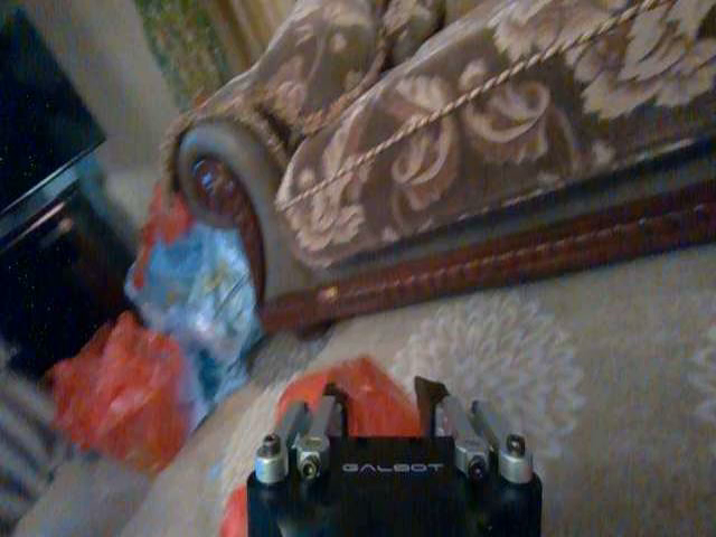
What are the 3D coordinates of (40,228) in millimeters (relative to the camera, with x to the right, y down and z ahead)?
(-1609, -175, 1816)

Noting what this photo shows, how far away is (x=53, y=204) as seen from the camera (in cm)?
184.9

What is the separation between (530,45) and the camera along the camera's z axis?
0.586m

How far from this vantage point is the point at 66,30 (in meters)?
1.998

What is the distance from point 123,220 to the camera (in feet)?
7.352

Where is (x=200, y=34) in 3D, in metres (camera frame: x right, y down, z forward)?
(-0.766, -0.864, 1.729)

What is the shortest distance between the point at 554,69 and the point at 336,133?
423 mm

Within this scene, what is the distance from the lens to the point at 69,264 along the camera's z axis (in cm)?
193.2

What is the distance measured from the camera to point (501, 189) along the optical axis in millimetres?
662

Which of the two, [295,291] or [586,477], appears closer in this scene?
[586,477]

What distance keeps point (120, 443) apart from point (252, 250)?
2.062 ft

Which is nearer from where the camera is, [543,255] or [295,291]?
[543,255]

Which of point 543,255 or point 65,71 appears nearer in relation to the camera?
point 543,255

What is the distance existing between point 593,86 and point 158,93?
8.421ft

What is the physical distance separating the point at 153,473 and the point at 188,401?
201 millimetres

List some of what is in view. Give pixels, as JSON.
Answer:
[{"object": "garbage bag", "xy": [364, 387]}]

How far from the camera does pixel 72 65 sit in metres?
2.020

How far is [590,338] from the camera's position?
2.474 feet
